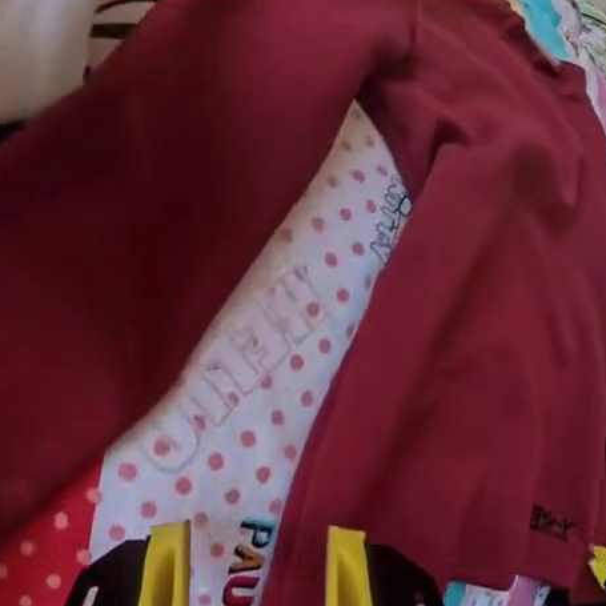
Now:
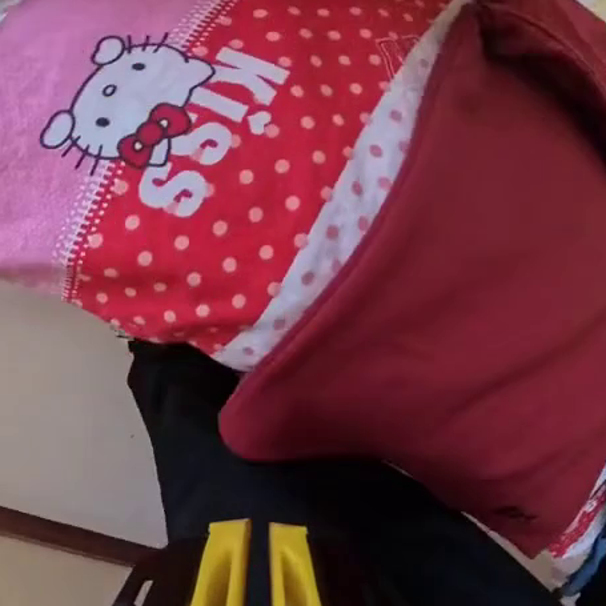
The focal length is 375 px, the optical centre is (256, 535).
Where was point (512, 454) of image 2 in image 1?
out of view
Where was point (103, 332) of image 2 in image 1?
hidden
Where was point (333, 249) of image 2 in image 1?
out of view
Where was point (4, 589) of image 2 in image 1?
out of view
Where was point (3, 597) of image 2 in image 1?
out of view
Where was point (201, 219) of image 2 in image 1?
out of view
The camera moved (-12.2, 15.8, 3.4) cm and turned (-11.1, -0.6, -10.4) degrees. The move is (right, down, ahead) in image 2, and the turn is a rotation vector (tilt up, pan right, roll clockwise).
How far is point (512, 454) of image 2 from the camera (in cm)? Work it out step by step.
In image 1: out of view, so can't triangulate
Depth by eye ≈ 28.6 cm
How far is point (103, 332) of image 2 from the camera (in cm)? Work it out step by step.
In image 1: hidden, so can't triangulate
Depth by eye ≈ 64.1 cm
